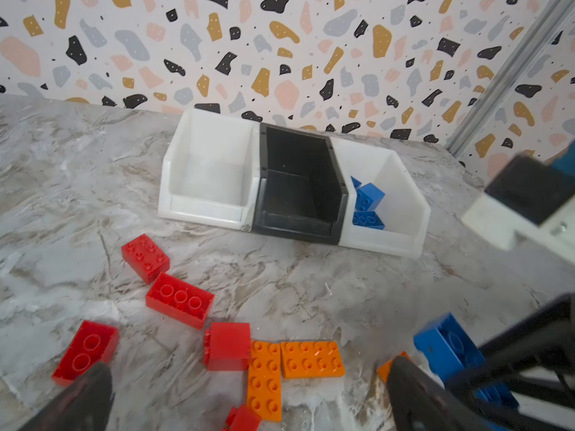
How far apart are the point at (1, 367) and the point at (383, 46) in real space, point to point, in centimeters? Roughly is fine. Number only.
75

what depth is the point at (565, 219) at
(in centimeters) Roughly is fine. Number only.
16

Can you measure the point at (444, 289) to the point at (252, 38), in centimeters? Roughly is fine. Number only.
52

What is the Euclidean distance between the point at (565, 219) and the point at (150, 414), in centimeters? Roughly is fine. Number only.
30

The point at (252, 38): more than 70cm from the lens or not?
no

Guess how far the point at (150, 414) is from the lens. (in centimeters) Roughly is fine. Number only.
22

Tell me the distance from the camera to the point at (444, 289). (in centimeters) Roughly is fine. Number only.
44

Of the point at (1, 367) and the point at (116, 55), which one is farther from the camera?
point at (116, 55)

